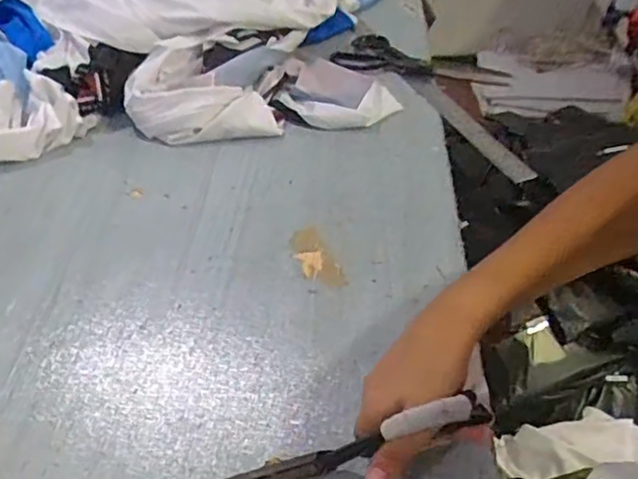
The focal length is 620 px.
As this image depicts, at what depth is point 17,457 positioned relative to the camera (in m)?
0.465

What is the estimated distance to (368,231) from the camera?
0.625 metres

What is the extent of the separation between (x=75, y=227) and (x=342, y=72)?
0.413 m

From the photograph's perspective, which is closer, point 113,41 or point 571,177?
point 113,41

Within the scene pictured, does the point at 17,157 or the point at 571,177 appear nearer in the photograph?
the point at 17,157

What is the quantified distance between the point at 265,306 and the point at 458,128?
353 millimetres

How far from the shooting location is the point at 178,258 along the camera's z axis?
0.616 m

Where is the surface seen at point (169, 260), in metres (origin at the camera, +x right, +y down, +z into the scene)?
(-0.149, 0.021, 0.616)

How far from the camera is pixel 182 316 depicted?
555 mm

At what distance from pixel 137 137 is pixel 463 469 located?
55.7 cm

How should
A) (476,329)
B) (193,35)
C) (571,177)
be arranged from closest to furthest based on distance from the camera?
1. (476,329)
2. (193,35)
3. (571,177)

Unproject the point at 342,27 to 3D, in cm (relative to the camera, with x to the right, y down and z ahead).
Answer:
(3.6, -32.2, 93.8)

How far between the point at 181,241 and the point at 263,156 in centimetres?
16.1

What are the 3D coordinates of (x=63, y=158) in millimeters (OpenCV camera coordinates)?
(-310, -97, 747)

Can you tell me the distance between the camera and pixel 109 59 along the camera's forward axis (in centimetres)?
80.6

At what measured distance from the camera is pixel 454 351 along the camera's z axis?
397 millimetres

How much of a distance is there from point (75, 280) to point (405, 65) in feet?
1.636

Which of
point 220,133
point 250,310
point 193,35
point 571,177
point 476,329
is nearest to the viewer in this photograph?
point 476,329

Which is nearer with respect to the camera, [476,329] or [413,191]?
[476,329]

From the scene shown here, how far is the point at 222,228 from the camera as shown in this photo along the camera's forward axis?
64.2cm

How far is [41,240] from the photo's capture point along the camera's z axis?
0.641 m

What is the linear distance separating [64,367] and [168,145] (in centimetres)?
32.3

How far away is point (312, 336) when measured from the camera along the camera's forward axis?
53.2 cm
